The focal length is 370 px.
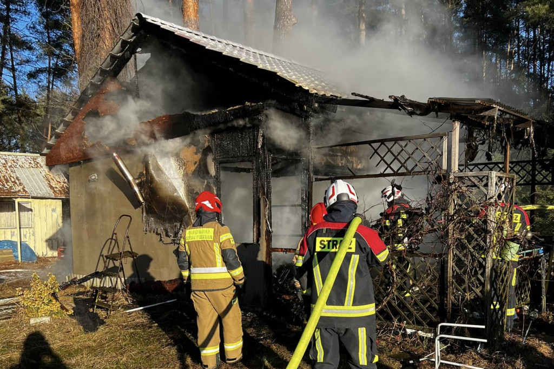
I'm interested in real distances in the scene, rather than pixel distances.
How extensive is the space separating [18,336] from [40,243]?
13.7 meters

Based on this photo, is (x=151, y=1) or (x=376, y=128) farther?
(x=151, y=1)

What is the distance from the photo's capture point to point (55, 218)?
1872cm

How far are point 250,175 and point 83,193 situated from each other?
205 inches

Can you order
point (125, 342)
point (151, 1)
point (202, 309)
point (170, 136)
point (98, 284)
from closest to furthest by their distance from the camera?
point (202, 309) → point (125, 342) → point (170, 136) → point (98, 284) → point (151, 1)

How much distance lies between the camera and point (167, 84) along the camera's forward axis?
9.63 m

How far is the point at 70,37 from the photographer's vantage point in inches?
1048

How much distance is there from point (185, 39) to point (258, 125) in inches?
108

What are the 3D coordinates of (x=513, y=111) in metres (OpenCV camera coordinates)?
(4.23, -1.31, 6.70)

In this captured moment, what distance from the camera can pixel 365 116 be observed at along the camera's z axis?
9.23 m

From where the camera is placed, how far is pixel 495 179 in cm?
534

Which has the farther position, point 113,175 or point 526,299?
point 113,175

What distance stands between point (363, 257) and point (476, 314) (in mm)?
3432

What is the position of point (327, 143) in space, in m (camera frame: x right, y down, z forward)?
(1.20, -0.99, 8.95)

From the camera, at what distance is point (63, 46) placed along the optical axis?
27.0 metres

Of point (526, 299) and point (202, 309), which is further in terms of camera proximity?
point (526, 299)

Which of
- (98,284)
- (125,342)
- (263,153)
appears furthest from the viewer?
(98,284)

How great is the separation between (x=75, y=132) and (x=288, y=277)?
7552 millimetres

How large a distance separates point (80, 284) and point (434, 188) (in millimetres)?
10018

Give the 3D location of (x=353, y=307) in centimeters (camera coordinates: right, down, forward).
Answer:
(70, 113, 344)

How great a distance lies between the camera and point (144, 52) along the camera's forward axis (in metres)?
9.49

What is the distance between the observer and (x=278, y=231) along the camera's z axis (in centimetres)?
1102

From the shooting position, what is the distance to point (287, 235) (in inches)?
419
